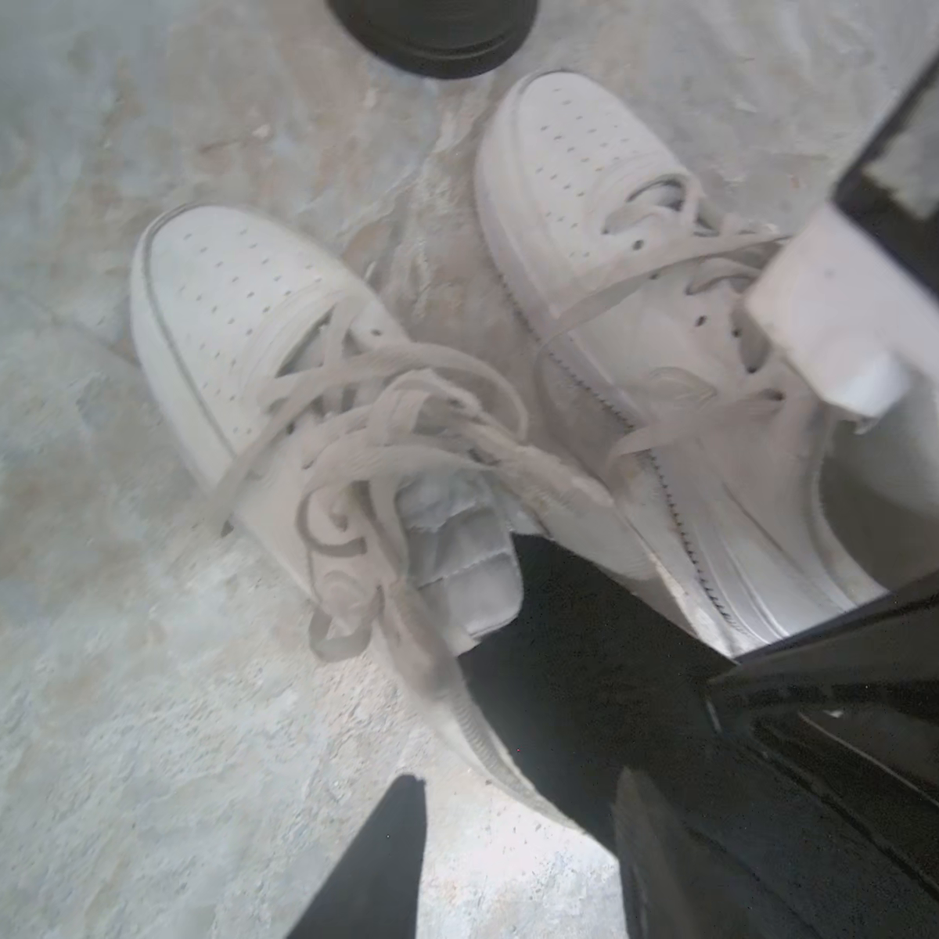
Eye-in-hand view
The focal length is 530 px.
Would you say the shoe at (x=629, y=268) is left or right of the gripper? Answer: Right.
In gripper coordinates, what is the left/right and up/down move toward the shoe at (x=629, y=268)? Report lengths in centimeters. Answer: Right: 3.8 cm, up: 7.0 cm.
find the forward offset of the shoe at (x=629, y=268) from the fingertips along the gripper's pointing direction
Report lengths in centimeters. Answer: 14.4 cm.
